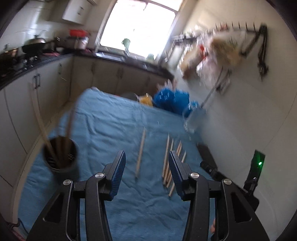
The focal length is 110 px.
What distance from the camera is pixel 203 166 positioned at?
236 millimetres

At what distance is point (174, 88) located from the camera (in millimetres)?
1352

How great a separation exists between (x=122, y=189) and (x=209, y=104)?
2.615 ft

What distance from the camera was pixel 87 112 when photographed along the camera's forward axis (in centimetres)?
42.5

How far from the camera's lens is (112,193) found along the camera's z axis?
6.8 cm

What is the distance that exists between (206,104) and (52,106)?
1.626 metres

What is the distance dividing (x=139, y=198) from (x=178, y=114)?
71.6cm

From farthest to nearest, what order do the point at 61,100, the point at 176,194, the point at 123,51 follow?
the point at 123,51 → the point at 61,100 → the point at 176,194

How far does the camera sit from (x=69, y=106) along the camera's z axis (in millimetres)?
1400

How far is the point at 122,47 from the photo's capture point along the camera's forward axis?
5.464ft

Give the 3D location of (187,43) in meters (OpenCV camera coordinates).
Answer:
(0.544, -1.082, 1.187)

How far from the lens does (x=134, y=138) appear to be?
0.423 meters

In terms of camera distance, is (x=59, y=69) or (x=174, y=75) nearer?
(x=59, y=69)

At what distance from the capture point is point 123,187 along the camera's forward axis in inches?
10.22

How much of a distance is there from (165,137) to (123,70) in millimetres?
1206

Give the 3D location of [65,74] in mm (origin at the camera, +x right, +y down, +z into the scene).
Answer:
(-1051, -642, 1086)

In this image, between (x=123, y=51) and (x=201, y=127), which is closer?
(x=201, y=127)

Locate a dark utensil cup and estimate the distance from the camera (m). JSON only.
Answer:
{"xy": [60, 156], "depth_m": 0.183}

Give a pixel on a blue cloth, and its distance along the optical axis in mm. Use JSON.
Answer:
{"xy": [110, 120], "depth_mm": 450}

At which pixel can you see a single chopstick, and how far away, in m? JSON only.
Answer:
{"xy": [140, 152], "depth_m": 0.378}
